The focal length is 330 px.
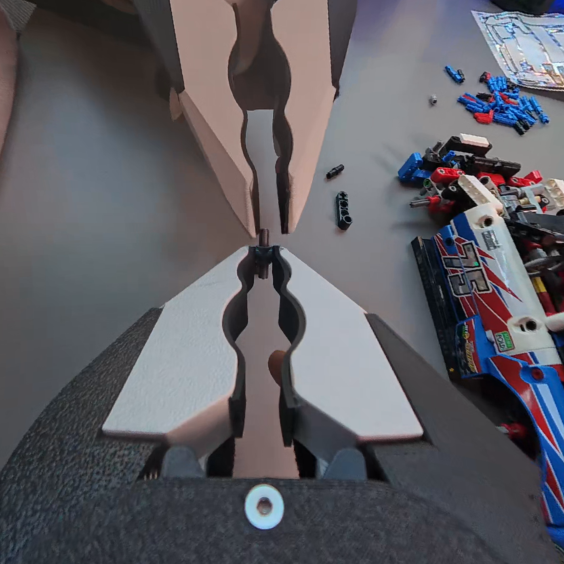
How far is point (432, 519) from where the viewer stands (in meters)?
0.050

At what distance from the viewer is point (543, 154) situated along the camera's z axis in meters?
0.333

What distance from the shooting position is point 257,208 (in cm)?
14.1

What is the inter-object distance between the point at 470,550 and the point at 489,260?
179 mm

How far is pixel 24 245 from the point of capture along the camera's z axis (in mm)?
166

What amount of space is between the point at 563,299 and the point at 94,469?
22.8cm

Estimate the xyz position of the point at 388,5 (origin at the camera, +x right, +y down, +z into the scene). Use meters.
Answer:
(0.127, -0.334, 0.396)

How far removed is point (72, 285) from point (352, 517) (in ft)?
0.557

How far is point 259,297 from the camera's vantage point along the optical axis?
7.46 inches

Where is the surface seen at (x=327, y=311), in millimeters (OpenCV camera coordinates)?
(13, 9, 96)

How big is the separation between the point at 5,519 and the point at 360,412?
6.4 centimetres

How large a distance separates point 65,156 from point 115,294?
0.101 m

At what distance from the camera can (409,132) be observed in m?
0.296

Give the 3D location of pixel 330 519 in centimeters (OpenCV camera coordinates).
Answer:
(0.7, 3.5, 4.9)

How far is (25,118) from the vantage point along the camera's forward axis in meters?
0.199

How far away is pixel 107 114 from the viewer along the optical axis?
21.8 cm

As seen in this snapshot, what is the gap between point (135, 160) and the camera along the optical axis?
208 millimetres
